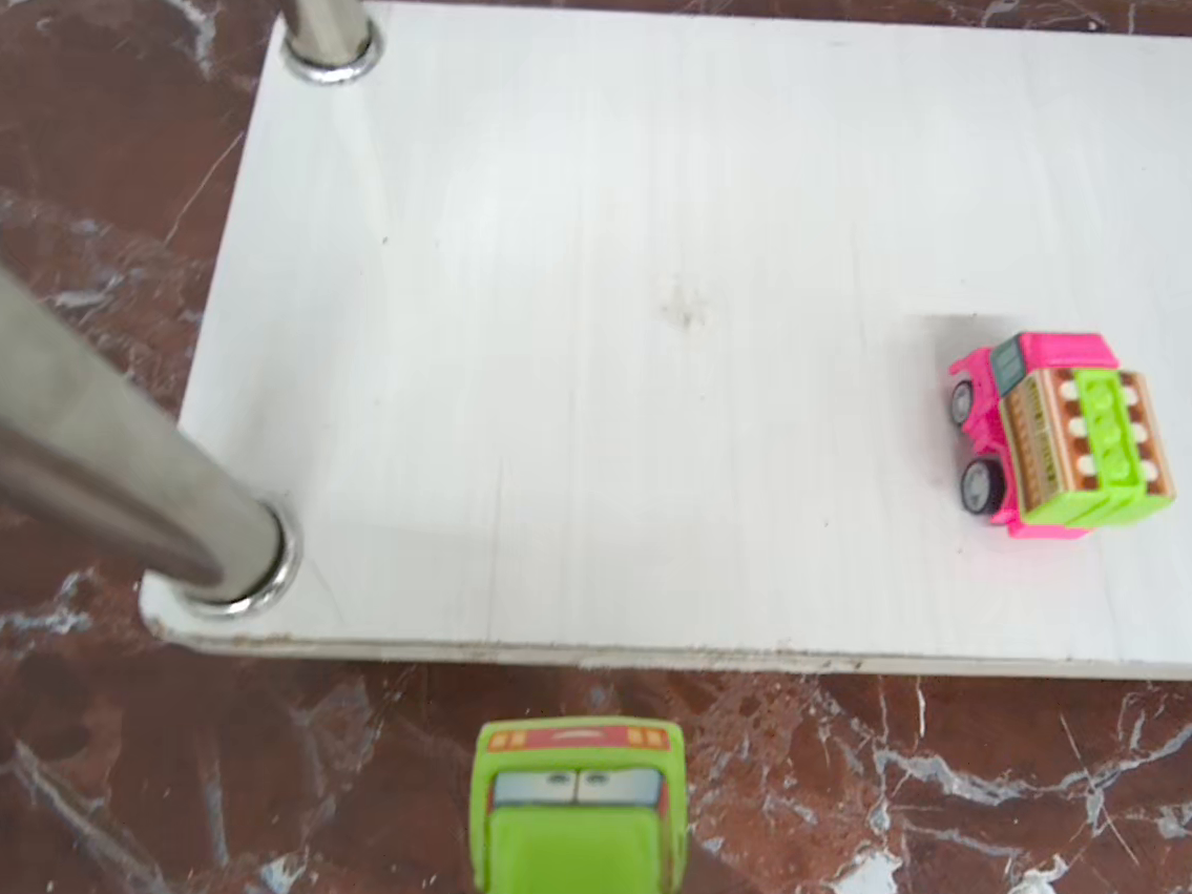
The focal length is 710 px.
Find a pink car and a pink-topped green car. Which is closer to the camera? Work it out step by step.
Pink car: pixel (988, 371), depth ≈ 17.1 cm
Pink-topped green car: pixel (1065, 472), depth ≈ 14.7 cm
Comparison: 14.7 < 17.1
Closer: pink-topped green car
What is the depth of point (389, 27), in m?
0.23
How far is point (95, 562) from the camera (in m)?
0.24
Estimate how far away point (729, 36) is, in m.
0.23
